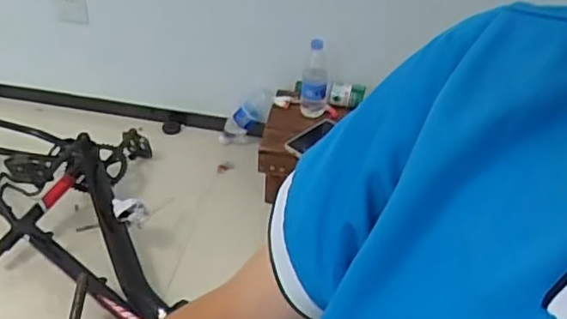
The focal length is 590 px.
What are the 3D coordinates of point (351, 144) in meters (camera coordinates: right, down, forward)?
(0.038, -0.008, 0.325)

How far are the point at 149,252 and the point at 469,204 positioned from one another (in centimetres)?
121.5

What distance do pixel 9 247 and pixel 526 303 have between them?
129.1 centimetres

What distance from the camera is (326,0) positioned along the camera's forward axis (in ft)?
5.08

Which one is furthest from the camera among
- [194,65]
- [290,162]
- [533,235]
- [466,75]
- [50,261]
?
[194,65]

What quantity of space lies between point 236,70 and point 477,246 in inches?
55.71

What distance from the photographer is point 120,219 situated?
4.301 feet

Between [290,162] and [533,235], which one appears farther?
[290,162]

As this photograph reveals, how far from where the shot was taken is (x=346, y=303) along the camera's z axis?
303 millimetres

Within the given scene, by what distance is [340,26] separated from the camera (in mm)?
1512

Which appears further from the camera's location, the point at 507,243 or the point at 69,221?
the point at 69,221

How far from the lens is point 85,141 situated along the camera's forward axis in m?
1.41

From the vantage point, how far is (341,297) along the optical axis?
305mm

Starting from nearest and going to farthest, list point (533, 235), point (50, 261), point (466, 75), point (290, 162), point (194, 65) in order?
point (533, 235) < point (466, 75) < point (50, 261) < point (290, 162) < point (194, 65)

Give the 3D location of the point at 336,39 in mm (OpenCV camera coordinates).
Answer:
(136, -309, 1512)

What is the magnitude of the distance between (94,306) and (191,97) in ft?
2.42

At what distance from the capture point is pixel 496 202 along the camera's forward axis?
0.25m

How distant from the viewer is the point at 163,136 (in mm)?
1736

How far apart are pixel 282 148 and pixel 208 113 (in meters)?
0.43

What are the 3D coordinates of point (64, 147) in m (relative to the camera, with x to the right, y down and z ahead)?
(-0.545, -0.029, 1.456)

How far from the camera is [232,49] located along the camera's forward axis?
1.52 m

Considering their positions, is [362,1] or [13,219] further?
[362,1]

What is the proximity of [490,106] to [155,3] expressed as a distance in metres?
1.26
